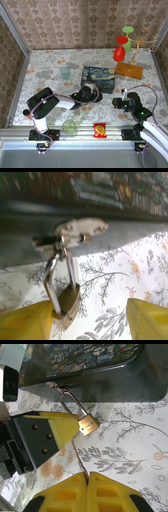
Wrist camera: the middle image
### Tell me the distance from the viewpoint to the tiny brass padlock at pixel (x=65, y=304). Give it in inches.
3.8 in

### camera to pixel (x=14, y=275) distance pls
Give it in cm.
10.3 cm

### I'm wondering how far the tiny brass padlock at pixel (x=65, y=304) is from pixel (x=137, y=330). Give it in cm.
4.8 cm

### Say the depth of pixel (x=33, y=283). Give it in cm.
11.0 cm

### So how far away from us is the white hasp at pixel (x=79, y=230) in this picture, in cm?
5.0 cm

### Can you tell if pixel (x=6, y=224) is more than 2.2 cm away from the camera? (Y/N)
Y

